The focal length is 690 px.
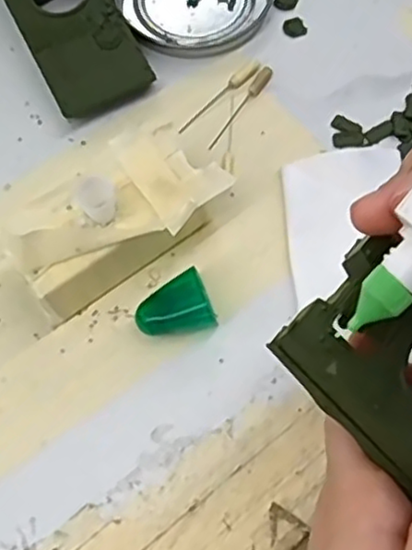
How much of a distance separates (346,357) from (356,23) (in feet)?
0.740

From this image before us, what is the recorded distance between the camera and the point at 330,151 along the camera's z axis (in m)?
0.308

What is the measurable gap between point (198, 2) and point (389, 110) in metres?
0.114

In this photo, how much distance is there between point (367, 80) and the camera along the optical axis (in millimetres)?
321

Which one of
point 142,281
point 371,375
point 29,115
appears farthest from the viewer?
point 29,115

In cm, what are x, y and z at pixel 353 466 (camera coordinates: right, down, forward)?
(3.9, 5.1, 18.4)

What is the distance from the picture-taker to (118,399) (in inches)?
10.86

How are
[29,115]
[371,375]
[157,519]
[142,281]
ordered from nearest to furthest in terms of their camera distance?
[371,375], [157,519], [142,281], [29,115]

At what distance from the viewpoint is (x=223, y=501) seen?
258mm

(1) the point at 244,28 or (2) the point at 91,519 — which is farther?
(1) the point at 244,28

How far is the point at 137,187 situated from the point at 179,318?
54 mm

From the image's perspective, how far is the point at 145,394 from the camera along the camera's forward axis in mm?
276

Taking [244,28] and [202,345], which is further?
[244,28]

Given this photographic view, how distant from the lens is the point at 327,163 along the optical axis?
0.999 ft

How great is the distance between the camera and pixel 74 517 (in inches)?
10.23

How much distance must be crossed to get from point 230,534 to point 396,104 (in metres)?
0.202

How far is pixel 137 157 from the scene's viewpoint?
0.903 feet

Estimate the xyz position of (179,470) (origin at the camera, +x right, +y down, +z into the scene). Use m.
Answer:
(-0.010, 0.073, 0.263)

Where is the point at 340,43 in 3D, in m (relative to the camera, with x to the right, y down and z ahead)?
(0.067, -0.114, 0.331)

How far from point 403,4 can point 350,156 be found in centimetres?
9.8

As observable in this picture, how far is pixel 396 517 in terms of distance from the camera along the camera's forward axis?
0.176 m

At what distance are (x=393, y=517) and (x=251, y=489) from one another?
0.091m
